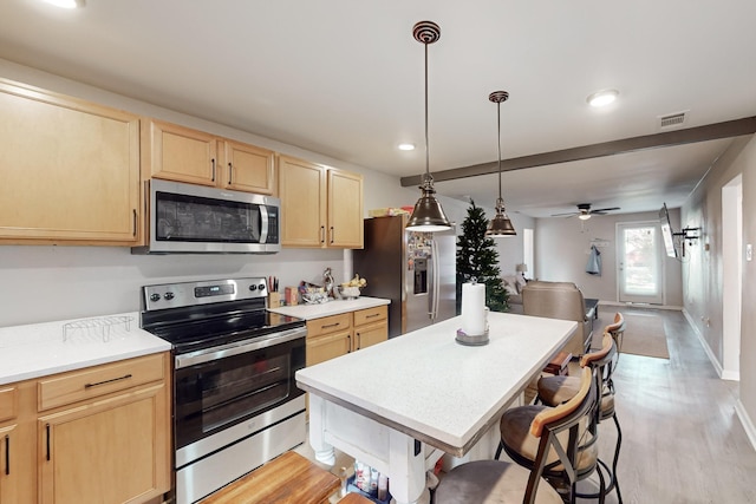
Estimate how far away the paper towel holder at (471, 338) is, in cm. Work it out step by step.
Endpoints: (455, 337), (489, 339)
Actual span ~ 17.9 cm
Span in the image = sqrt((489 - 455)**2 + (339 - 337)**2) = 34 px
Focal length ~ 340 px
Depth = focal length * actual span / span in the image = 340 * 17.9 / 34 = 179.0 cm
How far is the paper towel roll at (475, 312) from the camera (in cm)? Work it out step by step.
Endpoints: (474, 282), (474, 336)
Actual span ~ 28.2 cm
Span in the image = 336 - 282 = 54 px
Depth = focal length * actual span / span in the image = 340 * 28.2 / 54 = 177.6 cm
